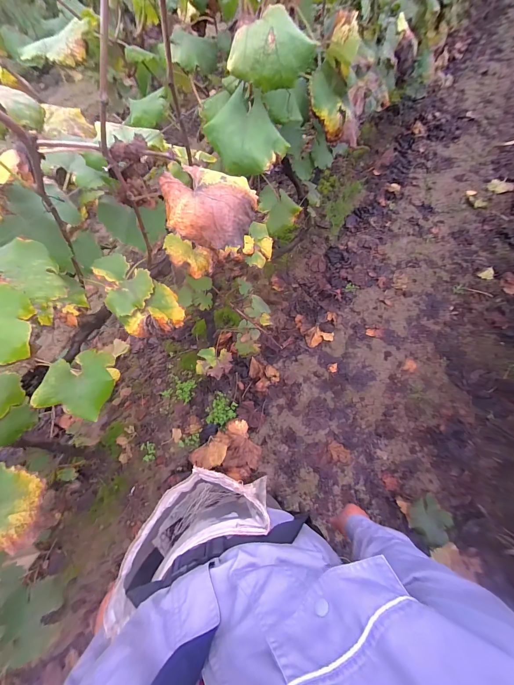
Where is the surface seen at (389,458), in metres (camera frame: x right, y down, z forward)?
(0.585, 0.513, 1.263)

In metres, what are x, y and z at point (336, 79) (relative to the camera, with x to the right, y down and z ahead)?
(0.206, -0.681, 0.739)

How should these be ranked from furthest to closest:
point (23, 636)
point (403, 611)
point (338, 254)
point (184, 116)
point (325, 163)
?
point (338, 254) > point (325, 163) > point (184, 116) > point (23, 636) > point (403, 611)

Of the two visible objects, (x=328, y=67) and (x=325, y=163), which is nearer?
(x=328, y=67)

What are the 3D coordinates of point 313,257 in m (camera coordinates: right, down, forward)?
(0.369, -0.560, 1.886)

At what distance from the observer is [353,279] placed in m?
1.801

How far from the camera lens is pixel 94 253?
81.3cm

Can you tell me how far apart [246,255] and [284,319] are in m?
0.859

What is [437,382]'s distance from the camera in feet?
4.445

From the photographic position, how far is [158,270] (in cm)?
98.0

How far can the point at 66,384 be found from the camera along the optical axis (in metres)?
0.574

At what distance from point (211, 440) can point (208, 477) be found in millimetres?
931

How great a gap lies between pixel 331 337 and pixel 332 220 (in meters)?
0.829

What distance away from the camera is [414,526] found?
1041 mm

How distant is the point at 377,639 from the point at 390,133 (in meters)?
2.629

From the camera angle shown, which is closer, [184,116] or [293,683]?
[293,683]

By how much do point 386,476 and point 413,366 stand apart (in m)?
0.557

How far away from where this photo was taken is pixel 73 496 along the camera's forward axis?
1.283m

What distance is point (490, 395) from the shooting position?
115.0cm

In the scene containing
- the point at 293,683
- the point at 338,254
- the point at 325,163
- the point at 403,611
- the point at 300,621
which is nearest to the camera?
the point at 293,683

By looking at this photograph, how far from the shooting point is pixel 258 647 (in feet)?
0.772

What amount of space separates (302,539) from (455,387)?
3.833 feet

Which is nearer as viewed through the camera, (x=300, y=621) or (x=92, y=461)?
(x=300, y=621)
